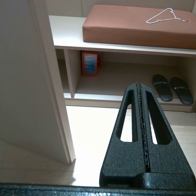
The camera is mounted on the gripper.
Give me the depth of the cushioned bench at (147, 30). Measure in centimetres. roughly 86.4 cm
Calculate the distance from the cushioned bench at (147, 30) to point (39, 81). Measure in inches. roughly 23.4 in
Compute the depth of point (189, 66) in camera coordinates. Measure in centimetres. roughly 113.2 cm
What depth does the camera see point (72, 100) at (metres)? roughly 1.172 m
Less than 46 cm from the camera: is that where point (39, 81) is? no
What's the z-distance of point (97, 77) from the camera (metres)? roughly 1.308 m
